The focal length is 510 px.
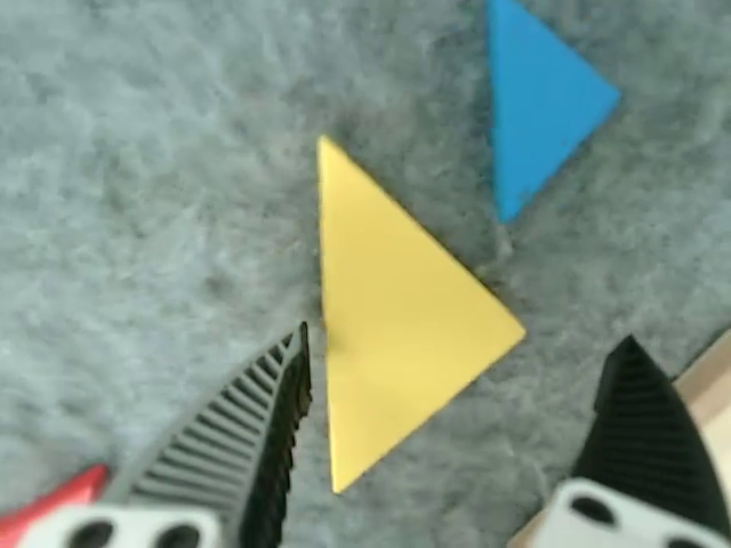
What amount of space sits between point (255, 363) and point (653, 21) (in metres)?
0.113

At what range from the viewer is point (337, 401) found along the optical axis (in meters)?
0.138

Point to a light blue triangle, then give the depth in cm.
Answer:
[537,96], 11.1 cm

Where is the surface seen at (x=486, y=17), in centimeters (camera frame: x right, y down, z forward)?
(2.6, -5.5, 11.0)

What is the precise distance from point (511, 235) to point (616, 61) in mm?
44

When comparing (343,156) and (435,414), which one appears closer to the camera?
(343,156)

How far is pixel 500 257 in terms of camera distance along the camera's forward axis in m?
0.130

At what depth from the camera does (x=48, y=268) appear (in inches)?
4.79

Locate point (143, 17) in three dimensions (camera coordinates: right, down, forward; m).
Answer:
(-0.045, -0.052, 0.105)

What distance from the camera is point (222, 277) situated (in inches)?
4.97

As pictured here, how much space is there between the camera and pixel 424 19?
0.109 m

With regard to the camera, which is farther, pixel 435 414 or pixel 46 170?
pixel 435 414

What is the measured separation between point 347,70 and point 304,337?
6.1cm

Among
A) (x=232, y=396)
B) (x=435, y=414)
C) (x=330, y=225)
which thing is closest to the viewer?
(x=232, y=396)

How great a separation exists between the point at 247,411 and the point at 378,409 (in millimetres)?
52

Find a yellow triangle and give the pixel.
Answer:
(394, 321)

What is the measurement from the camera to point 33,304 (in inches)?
4.91

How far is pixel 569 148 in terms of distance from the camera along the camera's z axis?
115 millimetres

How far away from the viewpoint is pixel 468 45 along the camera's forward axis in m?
0.112
